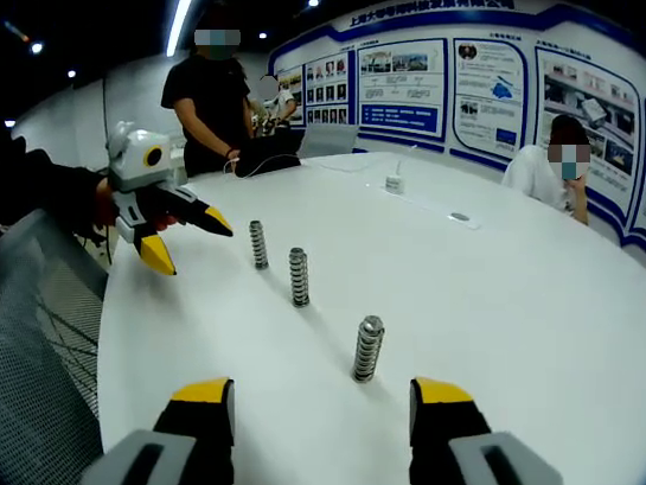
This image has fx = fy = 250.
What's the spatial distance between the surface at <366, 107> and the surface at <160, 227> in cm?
Roughly 283.3 centimeters in a straight line.
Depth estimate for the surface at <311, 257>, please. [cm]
Roughly 30.7 centimeters.
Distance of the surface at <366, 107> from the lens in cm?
Depth: 255.8 centimeters.
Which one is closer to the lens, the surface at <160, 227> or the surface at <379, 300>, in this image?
Closer: the surface at <379, 300>
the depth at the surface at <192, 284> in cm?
About 26.1 centimeters from the camera.
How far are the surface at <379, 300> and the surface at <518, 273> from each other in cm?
The distance is about 22.2 centimeters.
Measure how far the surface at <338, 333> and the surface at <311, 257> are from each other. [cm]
My estimate is 12.5 centimeters.
